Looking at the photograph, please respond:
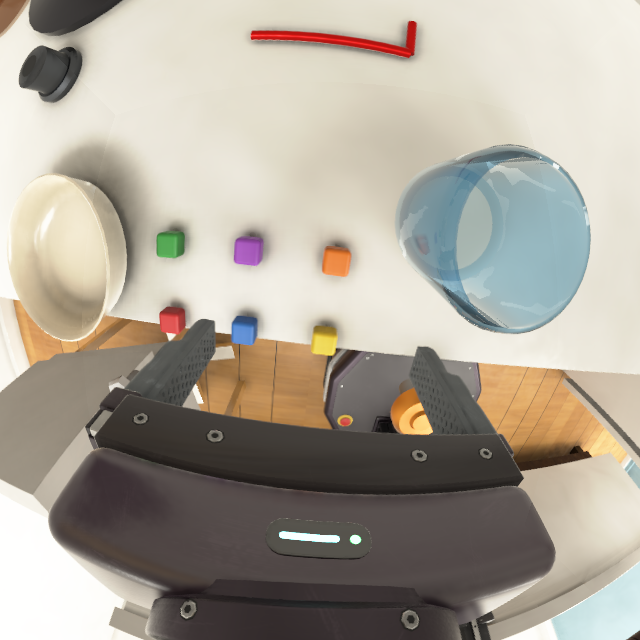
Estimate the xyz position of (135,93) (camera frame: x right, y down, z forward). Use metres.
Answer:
(-0.141, -0.174, 0.155)

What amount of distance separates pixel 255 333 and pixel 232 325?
18 mm

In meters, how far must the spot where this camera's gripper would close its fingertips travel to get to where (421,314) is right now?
0.104

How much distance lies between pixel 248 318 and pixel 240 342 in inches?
0.74

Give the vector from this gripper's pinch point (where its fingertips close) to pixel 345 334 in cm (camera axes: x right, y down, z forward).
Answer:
(2.2, -0.5, 6.9)

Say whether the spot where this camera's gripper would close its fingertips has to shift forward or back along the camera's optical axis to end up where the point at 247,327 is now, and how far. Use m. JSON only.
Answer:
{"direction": "forward", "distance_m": 0.049}

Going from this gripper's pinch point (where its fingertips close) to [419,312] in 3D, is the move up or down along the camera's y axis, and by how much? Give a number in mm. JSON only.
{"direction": "up", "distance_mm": 22}

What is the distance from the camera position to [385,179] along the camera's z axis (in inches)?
7.36

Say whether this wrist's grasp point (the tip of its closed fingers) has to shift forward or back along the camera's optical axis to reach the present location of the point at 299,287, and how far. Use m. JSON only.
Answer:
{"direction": "forward", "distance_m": 0.054}

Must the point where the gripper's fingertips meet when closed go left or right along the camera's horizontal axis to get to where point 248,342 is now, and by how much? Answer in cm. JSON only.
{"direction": "left", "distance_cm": 5.0}

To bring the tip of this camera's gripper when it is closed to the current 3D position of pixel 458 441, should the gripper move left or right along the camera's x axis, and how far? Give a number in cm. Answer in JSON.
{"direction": "right", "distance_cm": 4.1}

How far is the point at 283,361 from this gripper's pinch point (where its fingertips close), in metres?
0.985

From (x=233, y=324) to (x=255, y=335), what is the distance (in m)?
0.019

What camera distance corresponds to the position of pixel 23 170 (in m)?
0.168

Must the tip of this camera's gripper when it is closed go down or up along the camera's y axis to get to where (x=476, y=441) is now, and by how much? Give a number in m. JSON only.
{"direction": "down", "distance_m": 0.019}

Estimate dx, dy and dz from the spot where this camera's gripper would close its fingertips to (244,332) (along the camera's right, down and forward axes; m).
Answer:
(-0.052, -0.007, 0.051)

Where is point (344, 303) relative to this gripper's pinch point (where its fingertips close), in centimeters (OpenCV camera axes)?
(2.1, -2.8, 5.9)

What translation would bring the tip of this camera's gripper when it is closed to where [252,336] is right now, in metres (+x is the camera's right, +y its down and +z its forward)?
(-0.046, -0.004, 0.053)

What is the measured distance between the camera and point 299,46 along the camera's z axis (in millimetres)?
148

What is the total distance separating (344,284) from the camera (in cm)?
21.6
